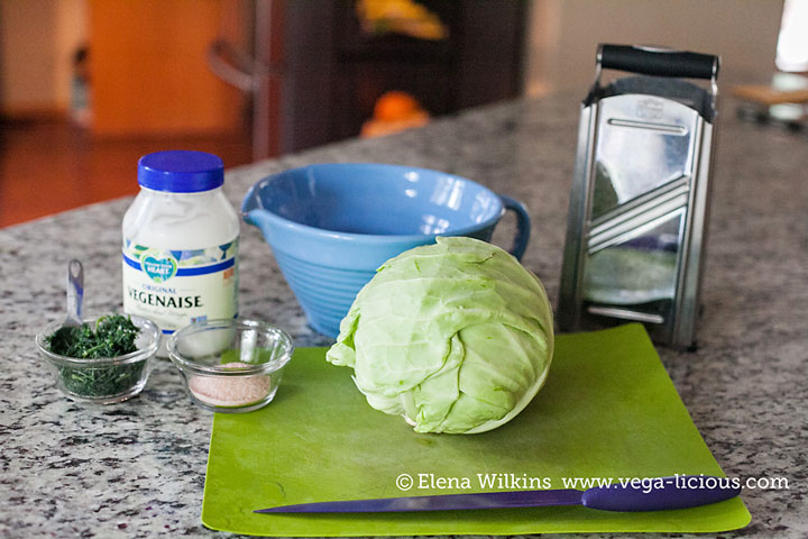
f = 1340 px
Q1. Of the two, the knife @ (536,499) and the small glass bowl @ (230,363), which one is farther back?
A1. the small glass bowl

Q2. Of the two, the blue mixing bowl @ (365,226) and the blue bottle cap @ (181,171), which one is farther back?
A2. the blue mixing bowl

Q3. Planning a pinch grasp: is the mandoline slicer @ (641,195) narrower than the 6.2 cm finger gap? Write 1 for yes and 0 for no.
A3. 0

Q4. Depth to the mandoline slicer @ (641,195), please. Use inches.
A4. 40.7 in

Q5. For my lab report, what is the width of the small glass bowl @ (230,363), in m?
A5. 0.083 m

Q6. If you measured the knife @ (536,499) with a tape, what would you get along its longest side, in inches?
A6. 11.9 in

